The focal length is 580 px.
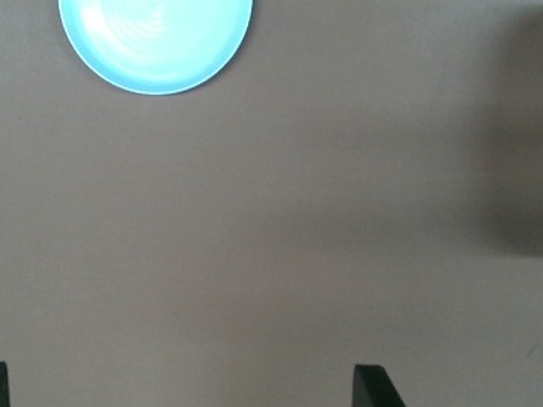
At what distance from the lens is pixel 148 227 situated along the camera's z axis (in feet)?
1.99

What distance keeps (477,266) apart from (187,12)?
40.2 cm

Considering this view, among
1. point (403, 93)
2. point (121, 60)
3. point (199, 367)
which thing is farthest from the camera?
point (199, 367)

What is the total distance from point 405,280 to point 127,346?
0.31 m

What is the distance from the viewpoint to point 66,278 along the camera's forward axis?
24.10 inches

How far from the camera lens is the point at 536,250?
25.41 inches

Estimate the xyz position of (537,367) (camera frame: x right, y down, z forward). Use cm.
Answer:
(29.2, 18.0, 67.7)

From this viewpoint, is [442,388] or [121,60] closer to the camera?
[121,60]

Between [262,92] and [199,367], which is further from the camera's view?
[199,367]

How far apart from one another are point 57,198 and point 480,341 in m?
0.48

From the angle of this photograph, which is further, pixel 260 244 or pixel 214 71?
pixel 260 244

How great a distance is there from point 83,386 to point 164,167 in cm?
26.7

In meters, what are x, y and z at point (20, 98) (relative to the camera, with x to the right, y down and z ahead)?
(-0.255, -0.107, 0.566)

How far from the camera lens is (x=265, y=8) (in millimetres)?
566

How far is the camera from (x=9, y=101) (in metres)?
0.56

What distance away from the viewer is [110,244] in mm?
607

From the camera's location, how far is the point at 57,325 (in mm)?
623

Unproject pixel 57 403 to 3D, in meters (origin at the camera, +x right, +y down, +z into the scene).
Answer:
(-0.241, 0.225, 0.644)

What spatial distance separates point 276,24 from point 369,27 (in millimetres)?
92

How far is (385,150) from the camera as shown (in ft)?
2.00

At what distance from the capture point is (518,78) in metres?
0.60

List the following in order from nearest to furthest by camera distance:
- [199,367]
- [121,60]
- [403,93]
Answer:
[121,60] → [403,93] → [199,367]

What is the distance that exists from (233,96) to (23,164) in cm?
22.9
